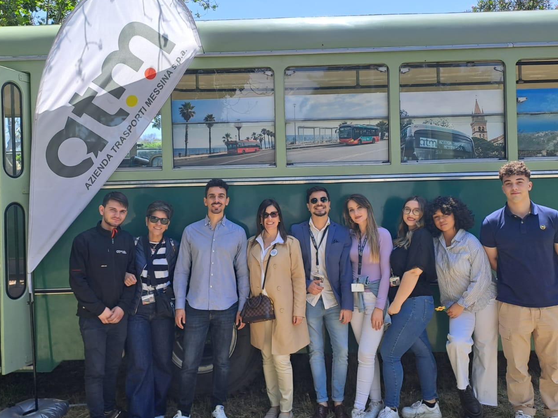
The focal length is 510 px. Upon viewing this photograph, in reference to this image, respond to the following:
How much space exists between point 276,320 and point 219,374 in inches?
23.5

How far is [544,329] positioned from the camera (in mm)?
3404

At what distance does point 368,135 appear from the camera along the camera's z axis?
380 centimetres

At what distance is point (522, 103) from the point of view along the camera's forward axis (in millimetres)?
3811

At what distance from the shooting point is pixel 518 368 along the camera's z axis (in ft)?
11.5

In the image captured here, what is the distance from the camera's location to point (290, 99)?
3.79 metres

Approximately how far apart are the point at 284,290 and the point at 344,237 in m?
0.54

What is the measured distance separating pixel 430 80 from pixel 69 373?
4.10 m

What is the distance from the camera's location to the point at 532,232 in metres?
3.37

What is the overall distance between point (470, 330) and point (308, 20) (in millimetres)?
2517

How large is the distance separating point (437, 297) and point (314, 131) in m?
1.54

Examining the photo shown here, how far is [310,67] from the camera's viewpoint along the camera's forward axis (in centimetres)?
380

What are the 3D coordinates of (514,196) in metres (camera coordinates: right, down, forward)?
(1.53, -0.08, 3.36)

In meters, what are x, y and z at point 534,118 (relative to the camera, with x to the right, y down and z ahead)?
(1.89, -0.67, 3.82)

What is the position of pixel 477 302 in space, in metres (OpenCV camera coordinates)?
(1.34, 0.63, 3.50)

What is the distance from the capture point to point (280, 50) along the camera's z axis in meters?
3.76

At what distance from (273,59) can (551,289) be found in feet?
8.13

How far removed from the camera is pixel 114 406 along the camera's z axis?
3718 millimetres
